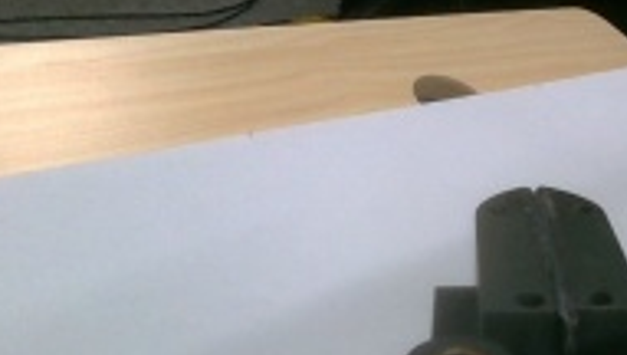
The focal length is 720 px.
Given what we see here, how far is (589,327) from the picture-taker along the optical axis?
0.233ft

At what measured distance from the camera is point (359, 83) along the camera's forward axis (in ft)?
1.367

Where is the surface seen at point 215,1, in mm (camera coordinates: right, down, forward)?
(-215, -403, 1736)

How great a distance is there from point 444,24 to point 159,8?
124.5 centimetres

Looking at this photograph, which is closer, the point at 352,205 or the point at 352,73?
the point at 352,205

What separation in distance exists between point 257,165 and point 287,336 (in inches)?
3.33

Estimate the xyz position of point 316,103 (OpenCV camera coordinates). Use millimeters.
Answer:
(3, -39, 391)

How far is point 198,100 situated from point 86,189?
0.340 ft

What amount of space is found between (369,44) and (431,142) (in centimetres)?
12.2

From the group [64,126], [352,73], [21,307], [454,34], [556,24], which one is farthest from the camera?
[556,24]

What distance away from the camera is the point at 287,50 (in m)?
0.420

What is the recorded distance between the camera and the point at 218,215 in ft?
0.917

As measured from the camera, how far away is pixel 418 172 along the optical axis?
330 millimetres

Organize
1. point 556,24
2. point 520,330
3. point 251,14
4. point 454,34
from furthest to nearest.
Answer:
point 251,14, point 556,24, point 454,34, point 520,330

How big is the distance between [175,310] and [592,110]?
0.959 ft

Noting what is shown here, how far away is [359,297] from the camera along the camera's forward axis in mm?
266

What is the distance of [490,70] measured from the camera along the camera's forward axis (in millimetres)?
470

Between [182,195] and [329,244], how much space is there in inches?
2.28

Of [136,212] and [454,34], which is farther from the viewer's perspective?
[454,34]

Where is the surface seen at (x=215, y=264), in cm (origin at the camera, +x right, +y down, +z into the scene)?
(-3.3, 3.1, 26.2)

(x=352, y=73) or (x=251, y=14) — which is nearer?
(x=352, y=73)

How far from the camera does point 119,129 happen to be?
33.7cm

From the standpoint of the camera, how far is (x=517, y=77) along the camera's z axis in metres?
0.474
